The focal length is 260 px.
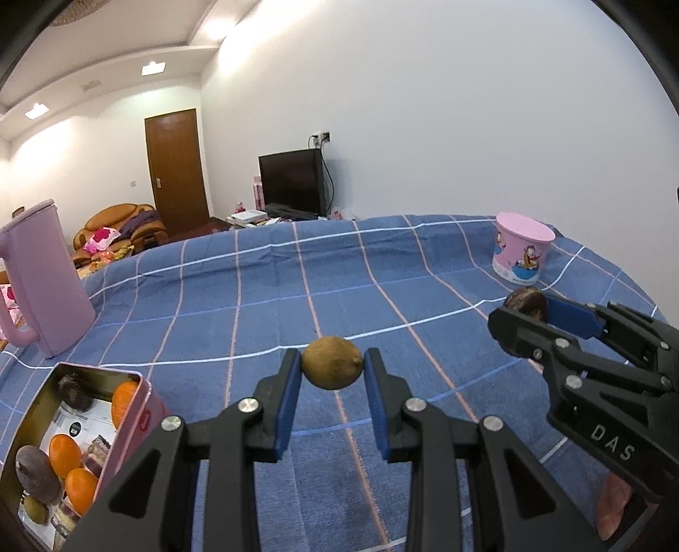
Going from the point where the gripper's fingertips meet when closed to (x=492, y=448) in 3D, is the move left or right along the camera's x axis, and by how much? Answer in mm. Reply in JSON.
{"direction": "right", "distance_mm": 46}

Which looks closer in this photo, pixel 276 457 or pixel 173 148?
pixel 276 457

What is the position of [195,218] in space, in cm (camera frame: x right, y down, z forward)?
(-227.1, -118.8, 376.9)

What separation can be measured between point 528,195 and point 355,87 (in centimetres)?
107.2

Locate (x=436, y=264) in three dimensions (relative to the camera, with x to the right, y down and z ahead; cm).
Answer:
(15.8, -4.0, 37.0)

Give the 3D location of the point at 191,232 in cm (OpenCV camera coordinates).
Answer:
(-226.1, -93.2, 366.7)

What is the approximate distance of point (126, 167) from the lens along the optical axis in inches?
104.01

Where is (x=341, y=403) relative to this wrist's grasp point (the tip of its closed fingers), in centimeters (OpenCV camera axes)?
(0.7, 5.0, 5.2)

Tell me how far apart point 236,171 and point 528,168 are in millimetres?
2944

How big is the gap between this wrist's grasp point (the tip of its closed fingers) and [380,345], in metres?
0.12

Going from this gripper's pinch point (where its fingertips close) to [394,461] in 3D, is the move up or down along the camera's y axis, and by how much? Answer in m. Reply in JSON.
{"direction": "down", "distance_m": 0.019}

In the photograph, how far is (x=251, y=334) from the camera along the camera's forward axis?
10.22 inches

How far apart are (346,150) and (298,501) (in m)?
1.61

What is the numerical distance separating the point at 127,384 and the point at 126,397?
13 millimetres

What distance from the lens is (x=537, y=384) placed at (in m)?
0.16

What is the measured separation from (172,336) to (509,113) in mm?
1188

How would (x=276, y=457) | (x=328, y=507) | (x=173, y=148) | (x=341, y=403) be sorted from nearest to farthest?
(x=276, y=457) < (x=328, y=507) < (x=341, y=403) < (x=173, y=148)

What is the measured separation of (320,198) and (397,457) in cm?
161.8

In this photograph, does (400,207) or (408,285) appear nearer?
(408,285)

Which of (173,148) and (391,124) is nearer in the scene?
(391,124)

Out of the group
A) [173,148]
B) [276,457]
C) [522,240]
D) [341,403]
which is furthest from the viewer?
[173,148]

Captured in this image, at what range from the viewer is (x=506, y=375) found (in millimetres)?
180

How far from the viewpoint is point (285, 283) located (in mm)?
339

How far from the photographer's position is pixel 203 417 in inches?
6.63

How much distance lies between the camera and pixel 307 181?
61.78 inches

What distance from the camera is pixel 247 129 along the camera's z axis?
2.18 meters

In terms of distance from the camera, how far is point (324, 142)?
1.51 m
